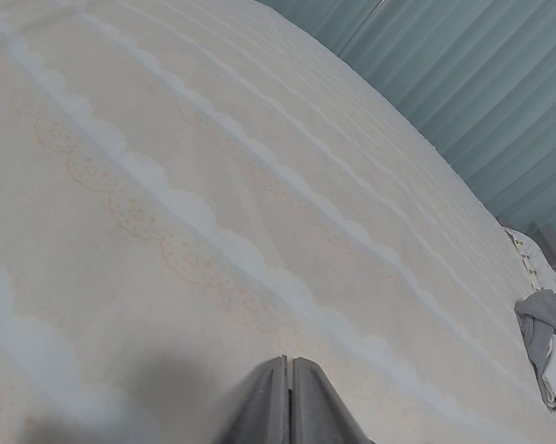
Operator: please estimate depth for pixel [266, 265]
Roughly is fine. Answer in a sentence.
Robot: Pixel [266, 265] lies at roughly 11 centimetres from the camera.
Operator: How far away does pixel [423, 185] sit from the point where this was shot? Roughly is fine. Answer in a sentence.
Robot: Pixel [423, 185] appears at a camera distance of 38 centimetres.
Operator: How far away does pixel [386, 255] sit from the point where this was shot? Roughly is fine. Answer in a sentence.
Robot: The picture puts pixel [386, 255] at a depth of 18 centimetres.
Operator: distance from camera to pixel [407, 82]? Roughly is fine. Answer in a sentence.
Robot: The distance between the lens and pixel [407, 82] is 115 centimetres.
